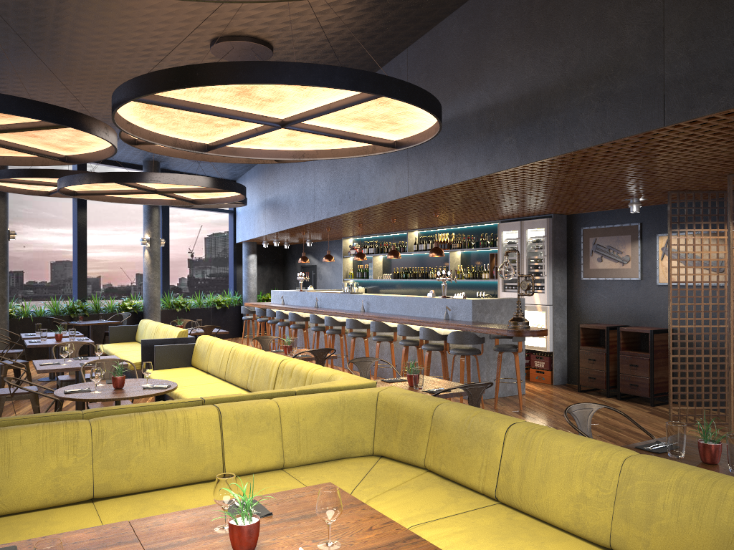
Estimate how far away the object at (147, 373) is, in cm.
571.0
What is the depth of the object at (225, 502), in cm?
244.7
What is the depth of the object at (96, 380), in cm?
535.1
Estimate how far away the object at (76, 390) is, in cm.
541.3
